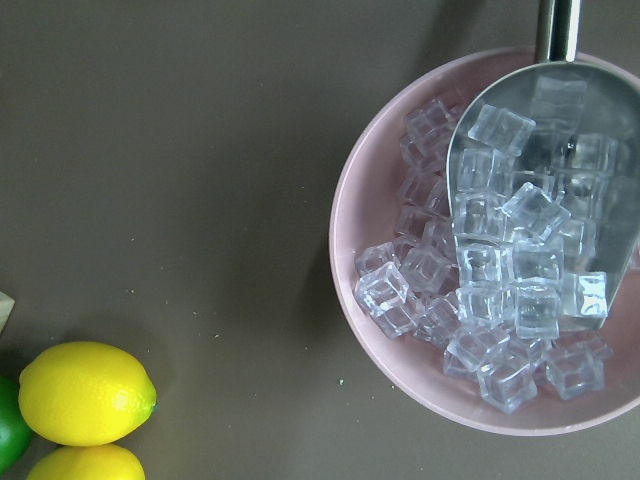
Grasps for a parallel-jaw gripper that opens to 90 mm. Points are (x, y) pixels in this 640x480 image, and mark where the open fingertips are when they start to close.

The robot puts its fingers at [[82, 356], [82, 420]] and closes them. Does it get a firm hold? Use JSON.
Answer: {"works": false, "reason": "too_narrow"}

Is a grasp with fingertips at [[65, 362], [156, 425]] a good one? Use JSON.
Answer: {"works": false, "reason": "finger_hits_object"}

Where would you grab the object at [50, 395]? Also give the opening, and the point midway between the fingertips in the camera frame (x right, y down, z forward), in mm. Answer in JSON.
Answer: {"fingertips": [[90, 450], [96, 330]], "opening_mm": 86, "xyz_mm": [-162, 108, 328]}

